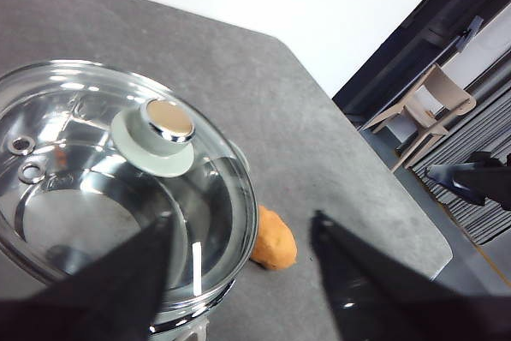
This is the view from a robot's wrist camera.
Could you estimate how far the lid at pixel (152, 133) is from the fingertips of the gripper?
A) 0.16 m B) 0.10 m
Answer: A
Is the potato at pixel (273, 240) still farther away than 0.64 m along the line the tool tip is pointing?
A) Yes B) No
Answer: B
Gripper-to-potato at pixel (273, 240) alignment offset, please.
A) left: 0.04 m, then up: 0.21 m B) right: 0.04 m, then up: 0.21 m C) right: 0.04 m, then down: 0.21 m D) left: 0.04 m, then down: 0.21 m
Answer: C
